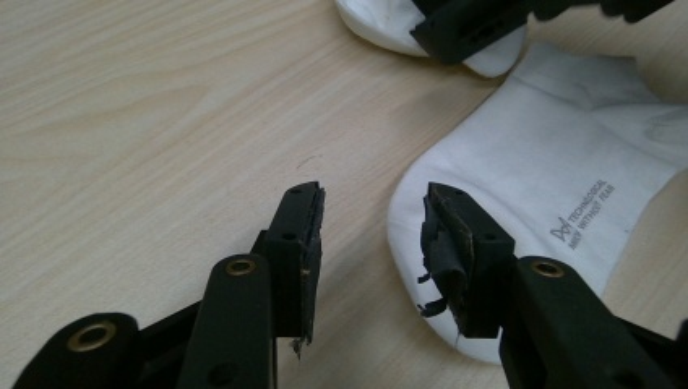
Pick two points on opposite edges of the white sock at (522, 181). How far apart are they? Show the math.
Real size ≈ 8.3 cm
Edge pixels: (450, 134), (623, 249)
Apparent size = √((623 - 450)² + (249 - 134)²) = 208 px
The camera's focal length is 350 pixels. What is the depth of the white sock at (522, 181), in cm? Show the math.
Distance = focal length · real size / apparent size = 350 · 8.3 / 208 = 14.0 cm
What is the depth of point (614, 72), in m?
0.18
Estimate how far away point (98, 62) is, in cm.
15.8
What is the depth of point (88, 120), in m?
0.14
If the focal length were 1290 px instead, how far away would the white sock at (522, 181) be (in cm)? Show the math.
Distance = focal length · real size / apparent size = 1290 · 8.3 / 208 = 51.5 cm
